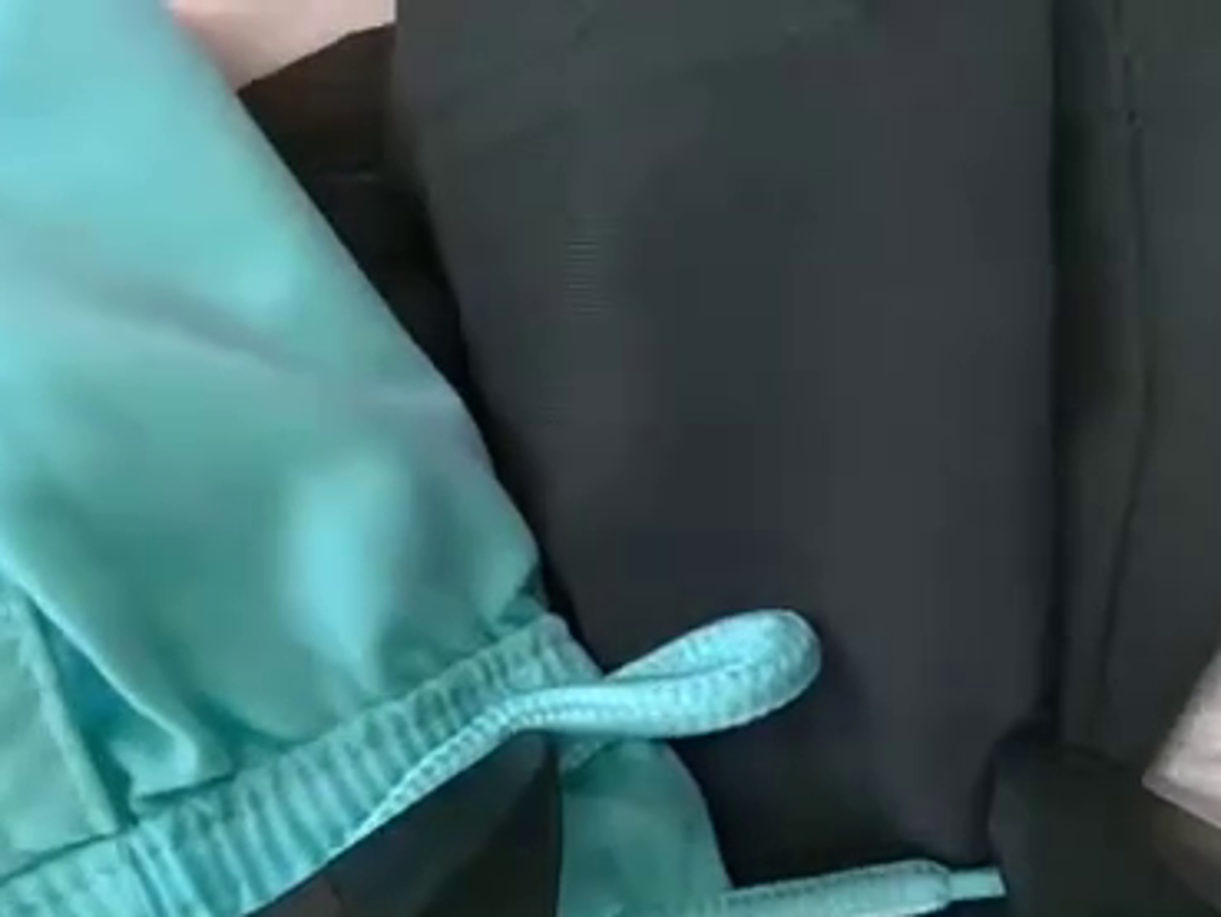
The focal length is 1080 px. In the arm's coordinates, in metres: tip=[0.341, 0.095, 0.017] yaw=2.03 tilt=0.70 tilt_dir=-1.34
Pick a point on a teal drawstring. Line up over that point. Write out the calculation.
Teal drawstring: pixel (676, 713)
Where the gripper would land: (806, 774)
Error right in the picture ≈ -0.007 m
Error up in the picture ≈ 0.008 m
Picture right, in the arm's axes = (cos(yaw), sin(yaw)) = (cos(2.03), sin(2.03)) = (-0.443, 0.896)
Picture up, in the arm's axes = (-sin(yaw), cos(yaw)) = (-0.896, -0.443)
Move = error right · picture right + error up · picture up = -0.007 · (-0.443, 0.896) + 0.008 · (-0.896, -0.443) = (-0.004, -0.010) m
Goal = tip + move = (0.341, 0.095) + (-0.004, -0.010) = (0.337, 0.085) m
Length of the move = √((-0.004)² + (-0.010)²) = 0.011 m
Already lined up (within 0.02 m)? 0.011 < 0.02, so yes
